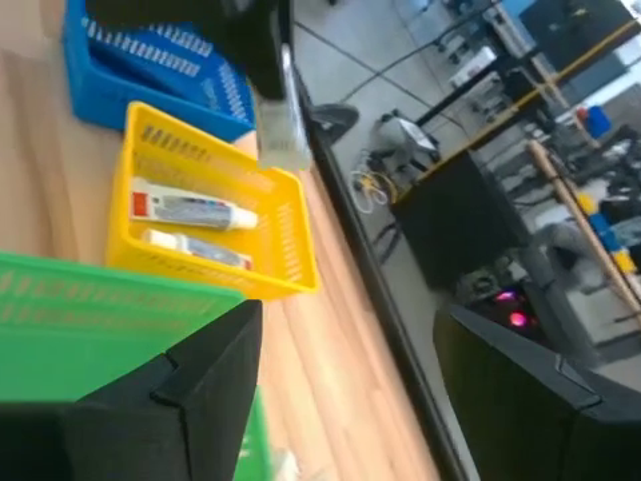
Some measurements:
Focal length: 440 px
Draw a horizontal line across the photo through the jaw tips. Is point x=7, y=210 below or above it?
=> Above
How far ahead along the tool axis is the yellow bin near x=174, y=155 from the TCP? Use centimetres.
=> Approximately 22.4 centimetres
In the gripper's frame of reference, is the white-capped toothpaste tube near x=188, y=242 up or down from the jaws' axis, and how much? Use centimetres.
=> Down by 5.5 centimetres
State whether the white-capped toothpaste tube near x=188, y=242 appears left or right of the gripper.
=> Left
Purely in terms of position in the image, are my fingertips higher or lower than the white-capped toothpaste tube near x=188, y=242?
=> Lower
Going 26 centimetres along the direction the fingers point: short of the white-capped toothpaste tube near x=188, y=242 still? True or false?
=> False
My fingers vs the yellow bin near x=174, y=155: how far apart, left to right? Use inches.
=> Left by 4.6 inches
